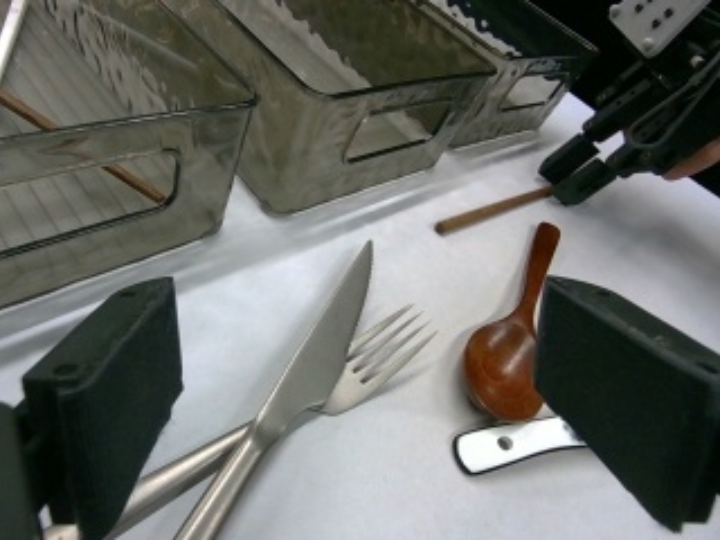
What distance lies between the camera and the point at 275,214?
262 millimetres

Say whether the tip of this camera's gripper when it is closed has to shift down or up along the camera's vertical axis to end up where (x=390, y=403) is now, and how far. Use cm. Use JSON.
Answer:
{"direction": "down", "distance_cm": 5.1}

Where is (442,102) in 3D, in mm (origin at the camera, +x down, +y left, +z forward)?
(-98, -47, 291)

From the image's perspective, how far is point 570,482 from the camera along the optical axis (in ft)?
0.739

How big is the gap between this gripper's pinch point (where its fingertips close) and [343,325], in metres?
0.107

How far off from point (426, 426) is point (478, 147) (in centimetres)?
26.0

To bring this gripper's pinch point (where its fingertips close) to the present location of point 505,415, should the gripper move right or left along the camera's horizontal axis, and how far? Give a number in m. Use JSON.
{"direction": "right", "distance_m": 0.061}

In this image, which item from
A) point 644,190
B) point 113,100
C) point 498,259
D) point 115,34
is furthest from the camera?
point 644,190

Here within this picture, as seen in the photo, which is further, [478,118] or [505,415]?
[478,118]

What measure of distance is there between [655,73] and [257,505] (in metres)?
0.355

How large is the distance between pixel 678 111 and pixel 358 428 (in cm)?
28.3

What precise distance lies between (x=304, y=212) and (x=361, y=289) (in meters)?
0.063

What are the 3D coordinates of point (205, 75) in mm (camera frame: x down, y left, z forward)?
(-85, 67, 207)

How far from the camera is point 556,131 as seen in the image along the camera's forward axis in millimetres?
482

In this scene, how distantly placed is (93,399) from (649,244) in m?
0.432

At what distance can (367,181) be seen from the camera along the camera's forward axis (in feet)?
0.975

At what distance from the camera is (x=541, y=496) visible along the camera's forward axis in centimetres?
21.5

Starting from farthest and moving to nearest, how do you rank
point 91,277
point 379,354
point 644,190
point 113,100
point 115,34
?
1. point 644,190
2. point 113,100
3. point 115,34
4. point 379,354
5. point 91,277

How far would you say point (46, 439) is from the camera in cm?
6.1

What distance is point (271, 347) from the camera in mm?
209

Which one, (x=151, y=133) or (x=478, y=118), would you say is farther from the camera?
(x=478, y=118)

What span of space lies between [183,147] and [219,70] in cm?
4.5

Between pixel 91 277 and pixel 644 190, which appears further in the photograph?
pixel 644 190

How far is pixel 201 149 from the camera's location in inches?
7.26

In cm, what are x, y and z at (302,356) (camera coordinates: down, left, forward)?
(3.5, 2.4, 19.8)

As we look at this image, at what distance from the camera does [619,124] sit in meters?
0.368

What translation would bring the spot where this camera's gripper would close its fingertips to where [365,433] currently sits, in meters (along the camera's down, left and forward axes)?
(0.059, -0.002, 0.087)
